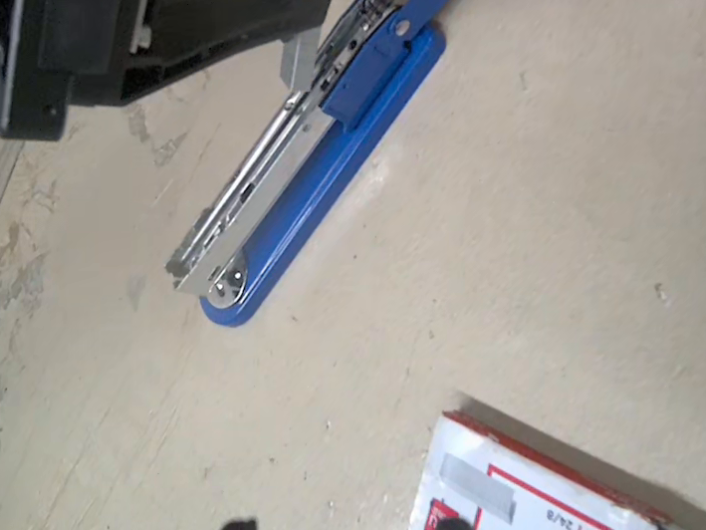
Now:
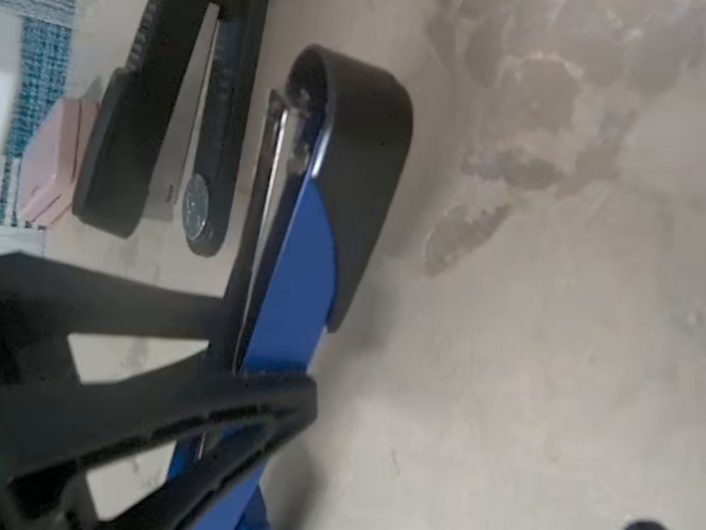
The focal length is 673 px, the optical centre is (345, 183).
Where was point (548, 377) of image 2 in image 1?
out of view
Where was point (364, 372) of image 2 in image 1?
[499, 15]
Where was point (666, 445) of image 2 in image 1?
out of view
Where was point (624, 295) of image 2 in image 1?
out of view
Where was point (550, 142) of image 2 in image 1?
out of view
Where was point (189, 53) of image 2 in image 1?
out of view
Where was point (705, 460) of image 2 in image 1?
out of view
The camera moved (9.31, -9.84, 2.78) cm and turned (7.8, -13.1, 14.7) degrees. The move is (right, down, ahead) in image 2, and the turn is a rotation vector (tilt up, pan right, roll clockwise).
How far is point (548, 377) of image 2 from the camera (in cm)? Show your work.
Same point in image 1: out of view, so can't triangulate
Estimated depth ≈ 15.2 cm
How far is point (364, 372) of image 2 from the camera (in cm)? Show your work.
Same point in image 1: (499, 15)
Lens distortion: small, but non-square pixels can throw off triangulation
Estimated depth ≈ 20.8 cm
